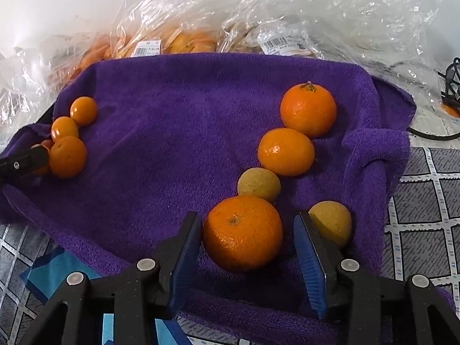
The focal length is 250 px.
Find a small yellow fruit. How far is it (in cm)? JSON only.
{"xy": [257, 182], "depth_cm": 13.9}
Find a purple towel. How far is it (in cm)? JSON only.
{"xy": [179, 126], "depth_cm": 20.7}
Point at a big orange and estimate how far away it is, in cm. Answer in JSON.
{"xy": [243, 226], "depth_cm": 10.7}
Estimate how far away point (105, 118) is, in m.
0.232
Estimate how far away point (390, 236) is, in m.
0.128
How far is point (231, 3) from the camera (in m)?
0.277
